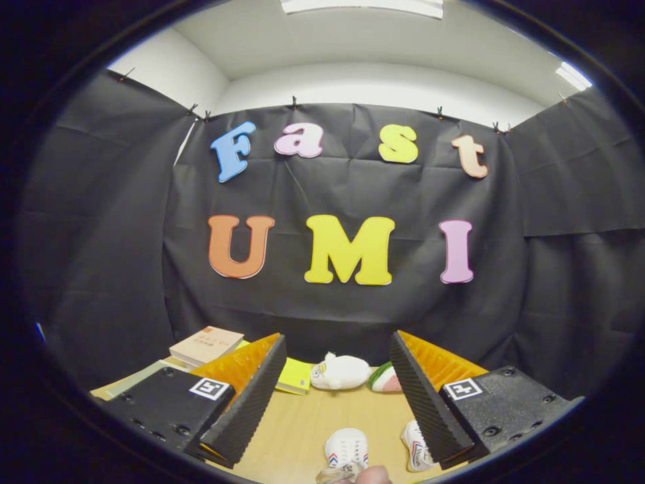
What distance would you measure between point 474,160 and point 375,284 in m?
0.829

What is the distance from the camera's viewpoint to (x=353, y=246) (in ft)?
2.758

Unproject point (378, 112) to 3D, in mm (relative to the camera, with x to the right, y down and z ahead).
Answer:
(261, -749, 872)

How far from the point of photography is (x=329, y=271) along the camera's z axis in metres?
0.845

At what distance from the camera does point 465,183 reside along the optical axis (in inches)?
31.32

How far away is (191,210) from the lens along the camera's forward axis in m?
0.935

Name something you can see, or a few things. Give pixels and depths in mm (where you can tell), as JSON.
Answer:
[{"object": "small white shoe", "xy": [346, 448]}, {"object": "white plush toy", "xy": [339, 372], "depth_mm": 510}, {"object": "light wooden bench", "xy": [302, 429]}, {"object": "book", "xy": [207, 345], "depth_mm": 547}]

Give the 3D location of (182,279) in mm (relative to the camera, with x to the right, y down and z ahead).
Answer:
(-684, 199, 872)

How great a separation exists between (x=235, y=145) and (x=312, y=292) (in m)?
0.923

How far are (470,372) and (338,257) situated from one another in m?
0.775

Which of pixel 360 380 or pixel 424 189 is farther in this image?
pixel 424 189

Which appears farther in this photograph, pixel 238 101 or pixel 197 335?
pixel 238 101

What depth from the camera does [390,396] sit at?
450 millimetres

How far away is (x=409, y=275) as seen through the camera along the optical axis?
79.9 centimetres

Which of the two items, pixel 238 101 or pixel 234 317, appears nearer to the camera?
pixel 234 317

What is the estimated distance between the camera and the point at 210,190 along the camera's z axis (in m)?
0.966

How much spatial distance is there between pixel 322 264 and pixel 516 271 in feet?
3.006

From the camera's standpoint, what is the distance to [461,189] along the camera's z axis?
0.797 metres
